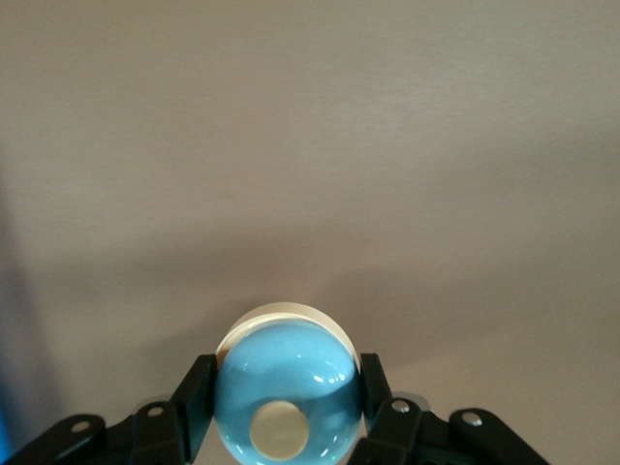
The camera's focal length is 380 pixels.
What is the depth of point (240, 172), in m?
0.212
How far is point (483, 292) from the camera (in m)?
0.221
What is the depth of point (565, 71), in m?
0.207
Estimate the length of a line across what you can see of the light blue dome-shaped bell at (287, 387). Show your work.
Real size ≈ 5.2 cm
Edges: (215, 387), (359, 387)
Size in the image = 359 - 215 = 144 px
